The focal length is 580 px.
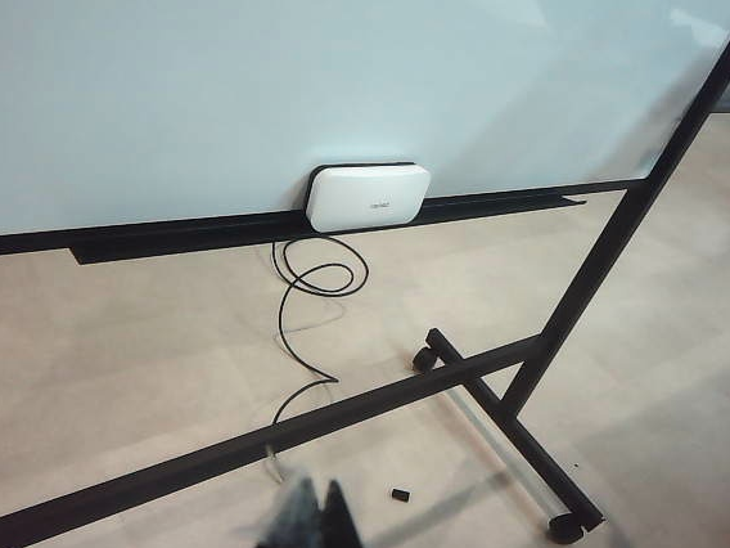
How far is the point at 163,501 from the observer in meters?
1.018

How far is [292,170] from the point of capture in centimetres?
51.7

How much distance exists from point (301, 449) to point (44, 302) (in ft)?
2.174

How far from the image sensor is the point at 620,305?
74.77 inches

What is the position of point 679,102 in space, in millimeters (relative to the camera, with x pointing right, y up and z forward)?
(431, 236, 796)

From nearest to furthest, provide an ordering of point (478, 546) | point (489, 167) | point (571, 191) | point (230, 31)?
1. point (230, 31)
2. point (489, 167)
3. point (571, 191)
4. point (478, 546)

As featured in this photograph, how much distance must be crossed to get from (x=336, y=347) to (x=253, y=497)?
1.444 ft

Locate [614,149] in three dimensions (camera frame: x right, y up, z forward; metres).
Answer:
(0.338, 0.168, 0.786)

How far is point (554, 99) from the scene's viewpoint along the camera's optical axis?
2.129 feet

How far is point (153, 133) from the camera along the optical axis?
429 mm

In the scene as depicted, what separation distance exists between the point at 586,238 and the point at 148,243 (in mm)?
2069

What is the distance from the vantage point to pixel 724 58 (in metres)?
0.780

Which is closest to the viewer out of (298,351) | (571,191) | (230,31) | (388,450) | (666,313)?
(230,31)

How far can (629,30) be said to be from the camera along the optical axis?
640 millimetres

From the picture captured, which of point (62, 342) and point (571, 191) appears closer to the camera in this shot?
point (571, 191)

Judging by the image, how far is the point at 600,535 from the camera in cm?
116.6

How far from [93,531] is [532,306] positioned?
1.302 m

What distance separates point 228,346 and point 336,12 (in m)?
1.007

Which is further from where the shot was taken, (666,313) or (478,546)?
(666,313)

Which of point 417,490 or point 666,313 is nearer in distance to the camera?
point 417,490

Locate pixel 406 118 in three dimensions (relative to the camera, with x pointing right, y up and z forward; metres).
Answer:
(0.039, 0.146, 0.549)

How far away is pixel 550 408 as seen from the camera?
4.682ft

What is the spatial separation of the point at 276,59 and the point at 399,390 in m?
0.571
